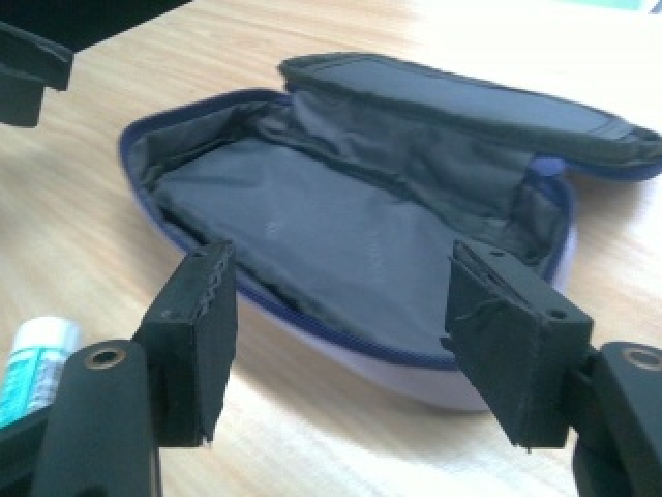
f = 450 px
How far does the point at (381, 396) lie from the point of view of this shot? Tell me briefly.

About 174 millimetres from the camera.

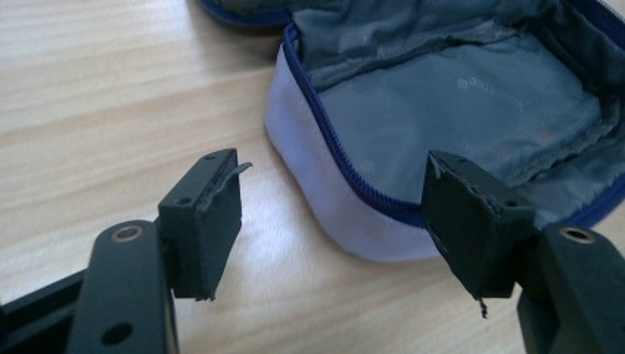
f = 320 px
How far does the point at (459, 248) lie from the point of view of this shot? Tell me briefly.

About 85 millimetres from the camera.

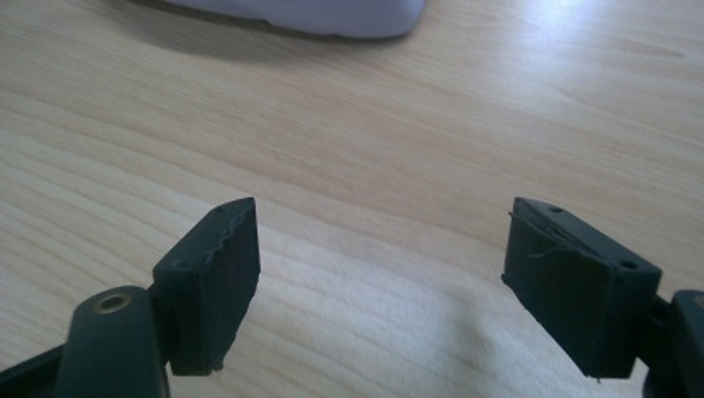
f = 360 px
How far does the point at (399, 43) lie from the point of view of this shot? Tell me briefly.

About 204 millimetres from the camera.

